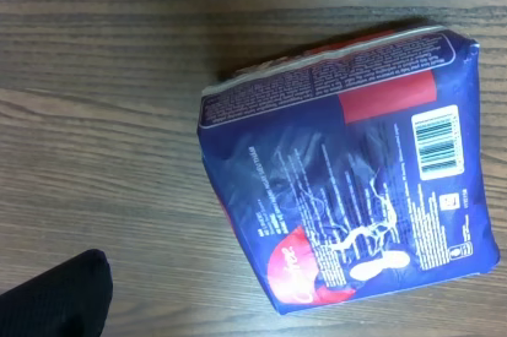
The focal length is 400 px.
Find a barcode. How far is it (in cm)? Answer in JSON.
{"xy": [436, 124], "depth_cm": 16.0}
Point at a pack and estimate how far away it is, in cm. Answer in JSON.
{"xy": [338, 129], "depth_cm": 16.0}
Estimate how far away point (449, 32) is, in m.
0.166
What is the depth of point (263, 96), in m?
0.167
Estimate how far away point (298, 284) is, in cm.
20.4
